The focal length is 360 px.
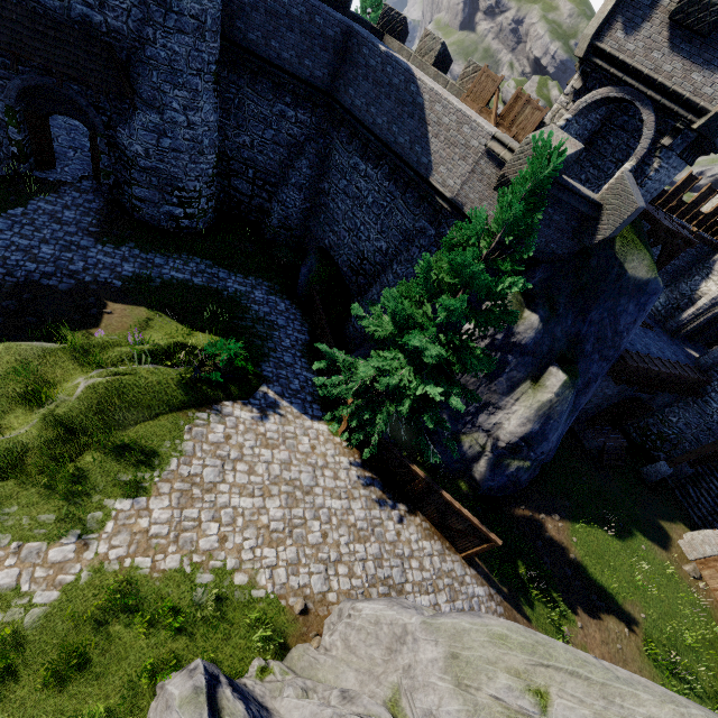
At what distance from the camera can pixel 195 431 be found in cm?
1000

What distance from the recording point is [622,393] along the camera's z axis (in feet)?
65.6

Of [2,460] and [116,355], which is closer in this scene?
[2,460]

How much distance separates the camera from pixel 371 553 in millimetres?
10688

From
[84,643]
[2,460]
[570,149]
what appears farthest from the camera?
[570,149]

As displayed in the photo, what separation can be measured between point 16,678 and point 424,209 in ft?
57.3

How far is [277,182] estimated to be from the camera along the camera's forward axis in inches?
794

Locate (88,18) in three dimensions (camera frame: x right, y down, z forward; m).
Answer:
(-9.88, -12.42, 13.09)

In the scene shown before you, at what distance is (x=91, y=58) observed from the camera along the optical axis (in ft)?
44.3

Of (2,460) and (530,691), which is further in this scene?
(2,460)

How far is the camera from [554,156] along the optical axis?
7.66 m

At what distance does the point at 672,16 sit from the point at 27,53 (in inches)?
863

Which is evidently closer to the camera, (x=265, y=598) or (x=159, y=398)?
(x=265, y=598)

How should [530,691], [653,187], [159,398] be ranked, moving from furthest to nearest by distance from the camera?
[653,187] > [159,398] > [530,691]

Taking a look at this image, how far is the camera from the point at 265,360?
553 inches

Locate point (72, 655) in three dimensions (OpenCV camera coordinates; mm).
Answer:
(-4990, 5166, 6250)

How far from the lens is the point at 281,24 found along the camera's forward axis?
593 inches

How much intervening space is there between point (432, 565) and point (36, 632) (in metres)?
9.95

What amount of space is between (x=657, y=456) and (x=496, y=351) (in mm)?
18799

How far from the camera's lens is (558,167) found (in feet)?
25.3

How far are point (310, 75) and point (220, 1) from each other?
4.07m

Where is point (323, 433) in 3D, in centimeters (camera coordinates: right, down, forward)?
(-125, 263, 1266)

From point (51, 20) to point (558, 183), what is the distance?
1873 cm
